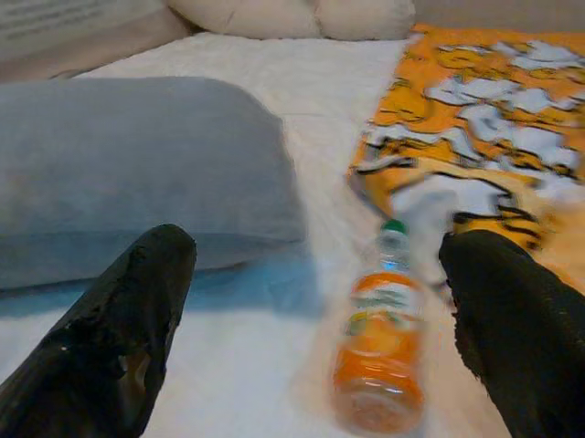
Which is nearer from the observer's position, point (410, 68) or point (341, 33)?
point (410, 68)

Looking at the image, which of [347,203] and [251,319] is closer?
[251,319]

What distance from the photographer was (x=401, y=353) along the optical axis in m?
0.23

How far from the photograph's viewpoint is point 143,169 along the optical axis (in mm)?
278

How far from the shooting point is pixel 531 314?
0.07 metres

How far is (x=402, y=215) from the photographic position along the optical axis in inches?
14.28

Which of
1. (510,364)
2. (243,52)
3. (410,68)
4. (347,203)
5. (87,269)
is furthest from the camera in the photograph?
(243,52)

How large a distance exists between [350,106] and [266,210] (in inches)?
18.10

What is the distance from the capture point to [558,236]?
0.27m

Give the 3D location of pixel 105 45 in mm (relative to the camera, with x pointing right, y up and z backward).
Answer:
(-483, 453, -977)

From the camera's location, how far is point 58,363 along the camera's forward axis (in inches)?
2.16

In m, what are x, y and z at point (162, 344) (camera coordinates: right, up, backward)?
(-0.026, -0.026, -0.076)

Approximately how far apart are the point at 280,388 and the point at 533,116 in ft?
1.88

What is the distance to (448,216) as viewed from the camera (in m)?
0.34

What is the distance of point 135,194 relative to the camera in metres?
0.27

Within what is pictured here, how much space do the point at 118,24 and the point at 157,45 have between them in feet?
0.42

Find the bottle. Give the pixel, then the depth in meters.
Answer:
(384,351), 0.236 meters

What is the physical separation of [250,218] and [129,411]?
0.21 m
